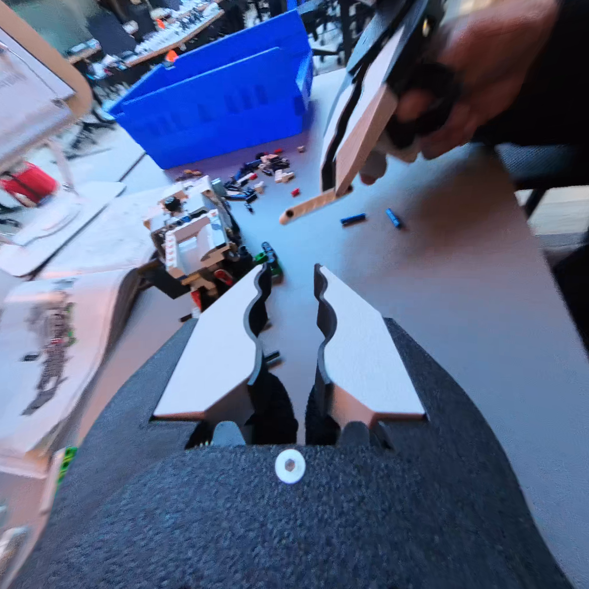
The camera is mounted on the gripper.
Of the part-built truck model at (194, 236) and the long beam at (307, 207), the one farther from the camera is the part-built truck model.
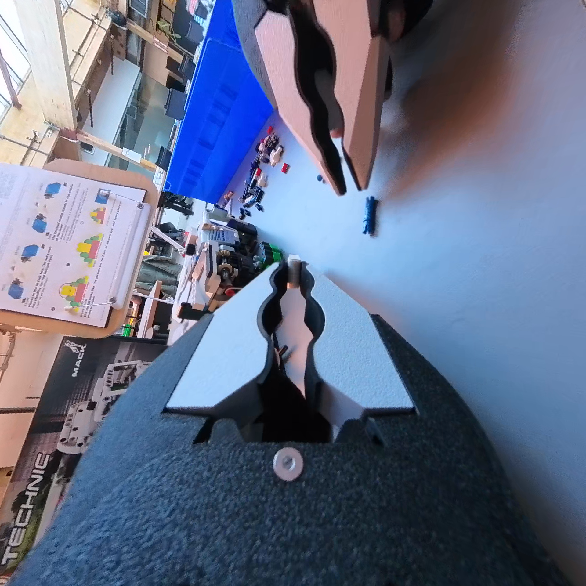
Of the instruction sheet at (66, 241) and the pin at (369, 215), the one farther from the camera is the instruction sheet.
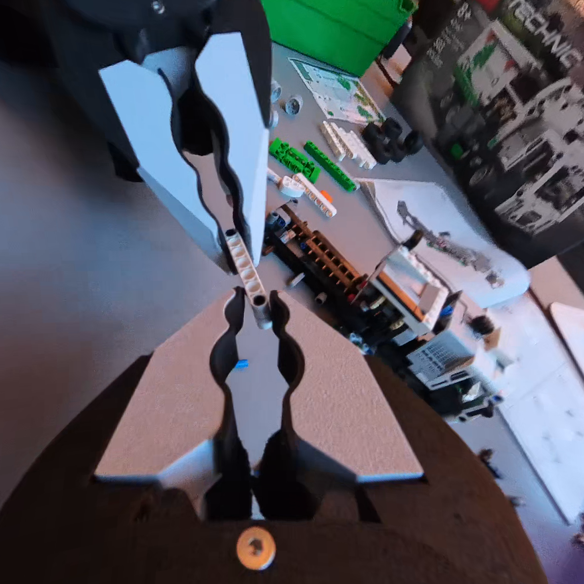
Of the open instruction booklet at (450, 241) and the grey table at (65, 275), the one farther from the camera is the open instruction booklet.
